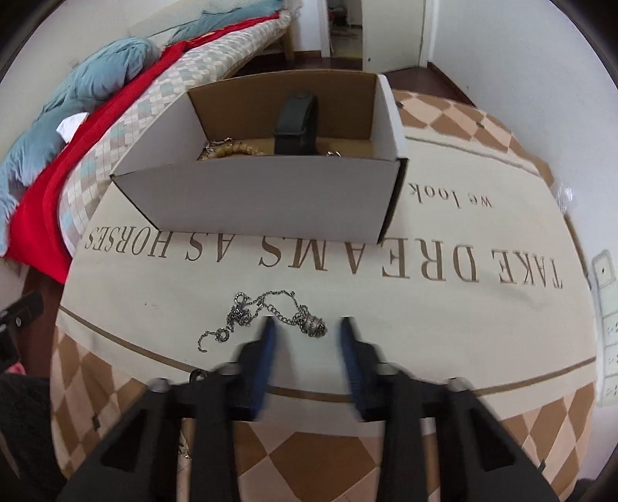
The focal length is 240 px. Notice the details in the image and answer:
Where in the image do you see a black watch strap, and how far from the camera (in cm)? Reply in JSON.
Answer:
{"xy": [297, 123], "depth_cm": 14.3}

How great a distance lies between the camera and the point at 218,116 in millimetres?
191

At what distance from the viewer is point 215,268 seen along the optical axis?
0.508 feet

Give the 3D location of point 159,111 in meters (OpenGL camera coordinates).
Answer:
(-0.295, 0.302, -0.334)

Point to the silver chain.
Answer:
(269, 306)

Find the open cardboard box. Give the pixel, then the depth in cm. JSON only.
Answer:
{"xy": [270, 201], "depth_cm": 12.6}

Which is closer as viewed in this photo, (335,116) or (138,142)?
(138,142)

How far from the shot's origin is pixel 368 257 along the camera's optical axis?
149 millimetres

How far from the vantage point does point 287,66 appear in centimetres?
142.8

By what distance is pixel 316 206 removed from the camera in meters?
0.125

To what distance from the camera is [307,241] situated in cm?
15.8

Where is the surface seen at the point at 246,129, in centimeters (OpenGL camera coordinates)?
(-6.1, 13.3, -20.6)

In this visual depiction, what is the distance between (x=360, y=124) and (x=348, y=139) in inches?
0.80

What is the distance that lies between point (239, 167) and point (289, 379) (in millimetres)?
113

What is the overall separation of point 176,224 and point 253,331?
0.102 m

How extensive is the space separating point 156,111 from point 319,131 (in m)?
0.381

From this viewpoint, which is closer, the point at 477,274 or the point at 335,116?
the point at 477,274

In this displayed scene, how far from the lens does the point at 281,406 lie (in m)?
0.113

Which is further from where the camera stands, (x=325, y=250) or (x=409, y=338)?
(x=325, y=250)

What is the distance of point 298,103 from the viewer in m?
0.148
